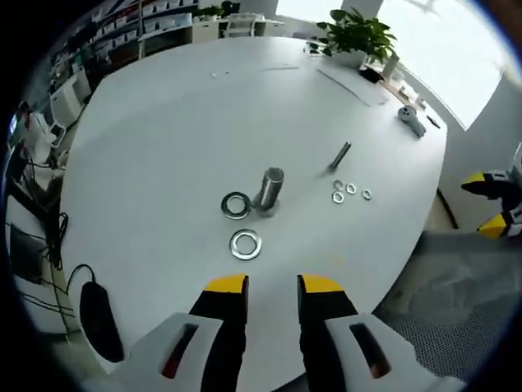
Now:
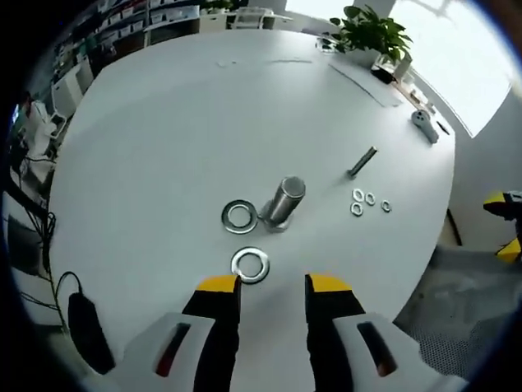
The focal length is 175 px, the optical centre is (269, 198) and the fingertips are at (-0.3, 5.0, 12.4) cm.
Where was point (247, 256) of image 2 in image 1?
[243, 237]
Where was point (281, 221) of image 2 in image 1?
[270, 207]
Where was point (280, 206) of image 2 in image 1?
[267, 192]
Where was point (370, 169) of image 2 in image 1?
[351, 162]
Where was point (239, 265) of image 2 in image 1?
[237, 245]
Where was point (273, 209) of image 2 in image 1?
[262, 196]
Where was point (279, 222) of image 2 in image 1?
[268, 207]
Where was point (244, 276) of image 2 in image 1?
[241, 254]
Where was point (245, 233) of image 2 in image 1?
[241, 218]
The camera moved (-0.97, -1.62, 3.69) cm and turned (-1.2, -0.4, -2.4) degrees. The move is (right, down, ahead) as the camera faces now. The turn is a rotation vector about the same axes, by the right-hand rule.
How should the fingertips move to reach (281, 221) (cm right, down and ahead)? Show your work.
Match in image 1: (270, 207)
Lens distortion: small
With the camera's turn undone = (270, 207) rotated by (1.2, 0.4, 2.4) degrees = (271, 203)
Parallax in y = 203 - 221 = -18 px
Pixels from centre = 203 - 198 = 5 px
Depth = (focal length * move down - pixels from centre * move ahead) / parallax = (175 * (-1.62) - 5 * 3.69) / (-18) = (-283.5 - 18.45) / (-18) = -301.95 / (-18) = 16.8 cm
Right of the camera = (x - centre x) * depth / focal length = (281 - 269) * 16.8 / 175 = 1.2 cm
Down from the camera = (y - centre y) * depth / focal length = (221 - 198) * 16.8 / 175 = 2.2 cm
From the fingertips = (right, down, depth) - fingertips = (1.2, 2.2, 16.8) - (-0.3, 5.0, 12.4) = (1.5, -2.8, 4.4) cm
Would the fingertips close on that exact spot? no
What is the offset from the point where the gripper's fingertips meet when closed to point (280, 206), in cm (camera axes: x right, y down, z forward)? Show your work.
Match in image 1: (267, 192)
Lens distortion: small
With the camera's turn undone = (267, 192) rotated by (1.2, 0.4, 2.4) degrees = (269, 188)
Parallax in y = 188 - 206 = -18 px
Pixels from centre = 188 - 198 = -10 px
Depth = (focal length * move down - pixels from centre * move ahead) / parallax = (175 * (-1.62) - (-10) * 3.69) / (-18) = (-283.5 - (-36.9)) / (-18) = -246.6 / (-18) = 13.7 cm
Right of the camera = (x - centre x) * depth / focal length = (280 - 269) * 13.7 / 175 = 0.9 cm
Down from the camera = (y - centre y) * depth / focal length = (206 - 198) * 13.7 / 175 = 0.6 cm
From the fingertips = (right, down, depth) - fingertips = (0.9, 0.6, 13.7) - (-0.3, 5.0, 12.4) = (1.2, -4.4, 1.3) cm
Would the fingertips close on that exact spot? no
